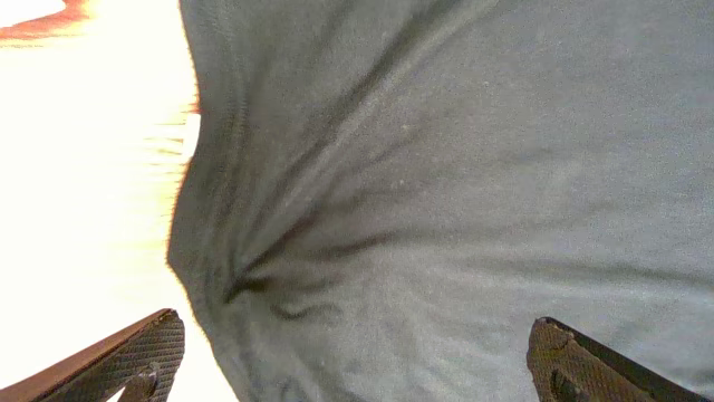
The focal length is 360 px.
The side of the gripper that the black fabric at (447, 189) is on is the right.
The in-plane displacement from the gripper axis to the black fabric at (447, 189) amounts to 59 mm to the right and 24 mm down.
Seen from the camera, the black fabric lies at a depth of 235 mm.
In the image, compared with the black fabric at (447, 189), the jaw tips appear lower.
